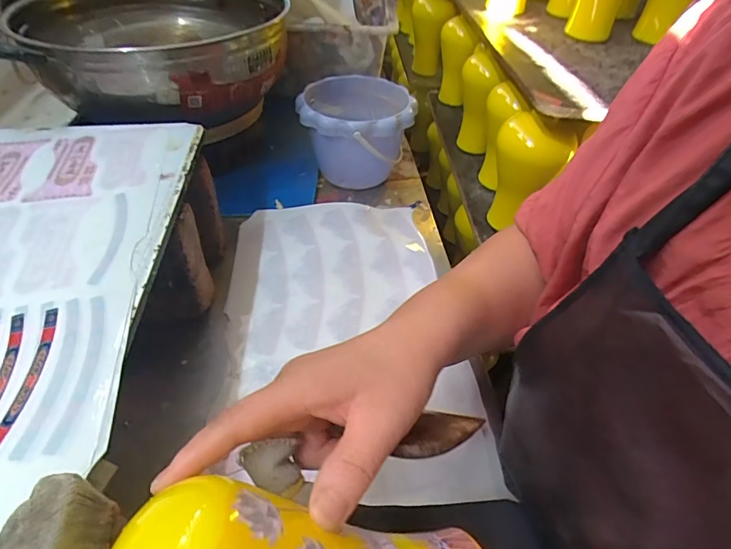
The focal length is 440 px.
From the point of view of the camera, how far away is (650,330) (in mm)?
200

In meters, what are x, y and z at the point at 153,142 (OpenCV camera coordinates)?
(-0.210, -0.130, 0.436)

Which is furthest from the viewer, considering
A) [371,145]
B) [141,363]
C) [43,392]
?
[371,145]

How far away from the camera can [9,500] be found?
0.687 ft

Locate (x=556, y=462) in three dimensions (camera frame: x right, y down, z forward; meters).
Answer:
(0.107, 0.105, 0.245)

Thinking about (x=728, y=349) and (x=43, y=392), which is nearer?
(x=728, y=349)

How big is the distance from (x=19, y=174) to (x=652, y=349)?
49.9cm

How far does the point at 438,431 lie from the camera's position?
247mm

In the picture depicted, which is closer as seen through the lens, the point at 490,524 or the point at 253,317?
the point at 490,524

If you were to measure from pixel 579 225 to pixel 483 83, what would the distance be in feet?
2.019

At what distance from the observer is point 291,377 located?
225 mm

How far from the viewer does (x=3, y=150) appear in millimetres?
425

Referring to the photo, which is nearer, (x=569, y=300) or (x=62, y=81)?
(x=569, y=300)

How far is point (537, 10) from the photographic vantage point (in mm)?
804

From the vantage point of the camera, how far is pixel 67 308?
291 millimetres

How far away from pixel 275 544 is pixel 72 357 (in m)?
0.179

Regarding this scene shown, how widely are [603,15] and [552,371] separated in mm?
649

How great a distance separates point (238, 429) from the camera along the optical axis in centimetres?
21.3

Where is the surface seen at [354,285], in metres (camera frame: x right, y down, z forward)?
(-0.012, 0.013, 0.492)

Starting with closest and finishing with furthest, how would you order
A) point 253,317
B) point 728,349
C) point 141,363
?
point 728,349
point 141,363
point 253,317

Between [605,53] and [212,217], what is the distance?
0.604 m

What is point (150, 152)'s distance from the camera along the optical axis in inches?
16.59

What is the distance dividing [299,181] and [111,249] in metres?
0.357
